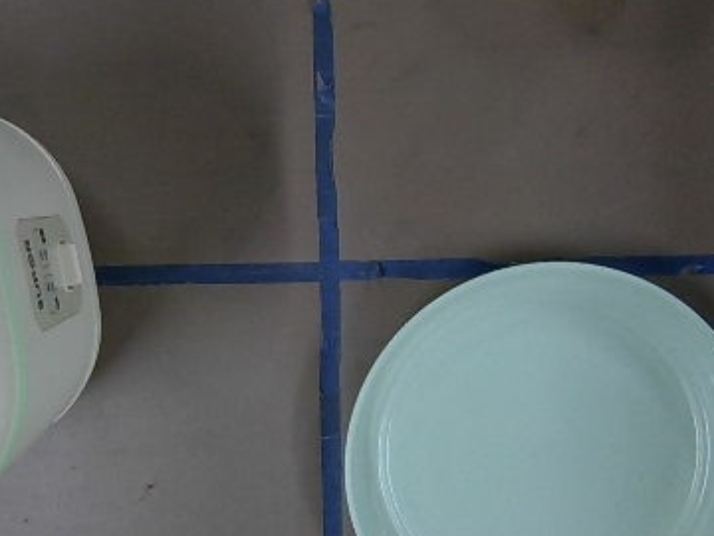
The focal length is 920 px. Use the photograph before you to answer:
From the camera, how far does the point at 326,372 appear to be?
47.0 centimetres

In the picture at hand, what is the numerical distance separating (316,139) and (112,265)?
0.399 ft

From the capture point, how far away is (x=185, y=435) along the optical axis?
1.550 feet

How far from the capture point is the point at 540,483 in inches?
18.53

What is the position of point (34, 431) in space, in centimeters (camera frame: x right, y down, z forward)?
(-12.4, 6.3, 34.9)

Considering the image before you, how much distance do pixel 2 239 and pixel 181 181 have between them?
5.99 inches

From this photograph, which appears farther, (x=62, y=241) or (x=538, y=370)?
(x=538, y=370)

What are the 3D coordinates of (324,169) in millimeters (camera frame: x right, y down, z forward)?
(-16, -49, 459)

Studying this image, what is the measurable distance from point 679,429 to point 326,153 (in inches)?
8.87

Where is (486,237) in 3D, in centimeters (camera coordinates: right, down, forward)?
(6.5, -1.6, 46.4)

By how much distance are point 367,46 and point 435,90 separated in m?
0.040

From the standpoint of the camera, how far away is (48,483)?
47.4cm

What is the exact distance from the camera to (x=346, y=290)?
1.529ft

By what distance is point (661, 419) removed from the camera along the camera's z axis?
0.467 metres

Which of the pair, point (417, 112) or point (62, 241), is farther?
point (417, 112)

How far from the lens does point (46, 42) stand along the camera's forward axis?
45.1 cm

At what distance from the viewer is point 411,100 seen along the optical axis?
1.498 ft

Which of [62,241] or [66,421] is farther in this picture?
[66,421]

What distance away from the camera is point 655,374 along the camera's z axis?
1.519 ft

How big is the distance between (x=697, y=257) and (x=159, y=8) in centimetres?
29.5

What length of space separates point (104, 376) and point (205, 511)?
88mm
